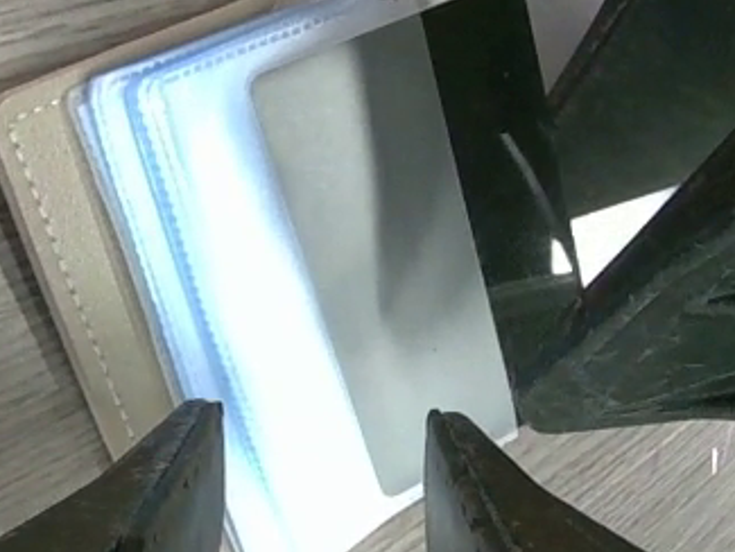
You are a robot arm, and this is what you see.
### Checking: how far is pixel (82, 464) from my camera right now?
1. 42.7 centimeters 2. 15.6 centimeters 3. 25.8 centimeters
2.

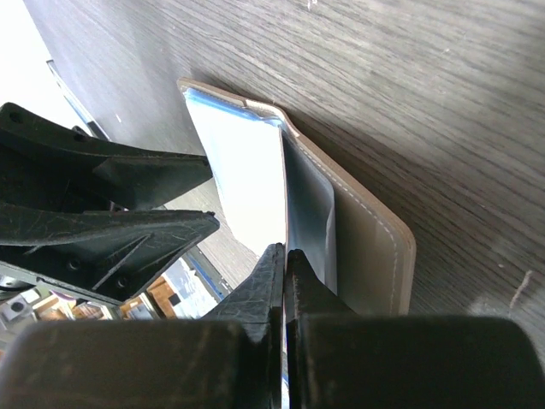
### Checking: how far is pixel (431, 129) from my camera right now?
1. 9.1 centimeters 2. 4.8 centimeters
1.

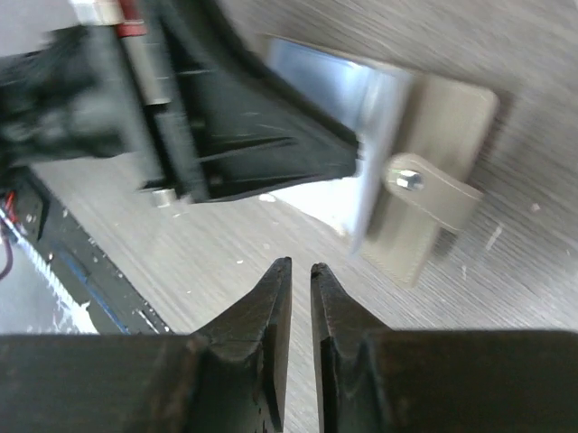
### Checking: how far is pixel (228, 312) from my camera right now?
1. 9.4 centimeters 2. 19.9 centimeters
1.

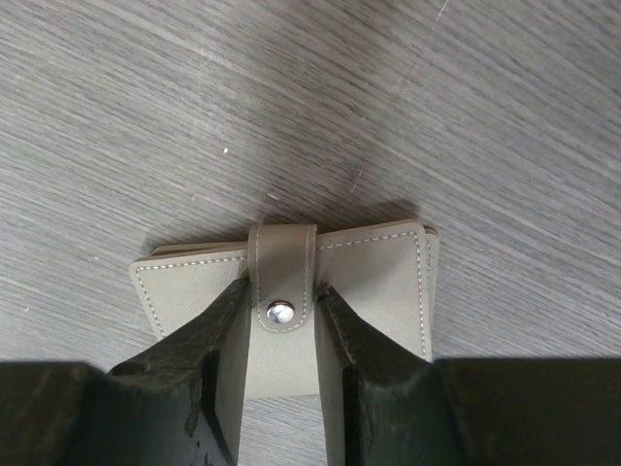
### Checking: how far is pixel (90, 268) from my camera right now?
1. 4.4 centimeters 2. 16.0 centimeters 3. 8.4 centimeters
2.

